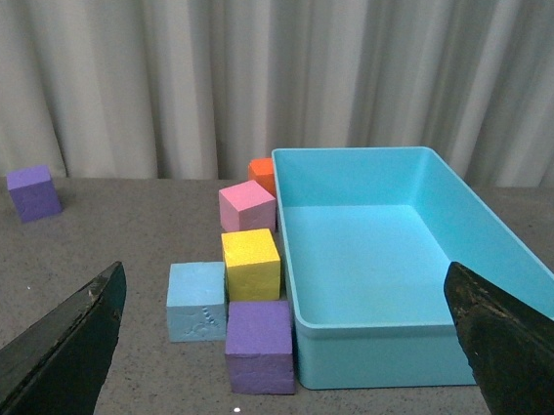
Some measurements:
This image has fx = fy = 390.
required jaw opening for the purple cube @ (259, 344): 0.057 m
real length of the purple cube @ (259, 344): 0.082 m
deeper of the light-blue bin and the purple cube @ (259, 344): the light-blue bin
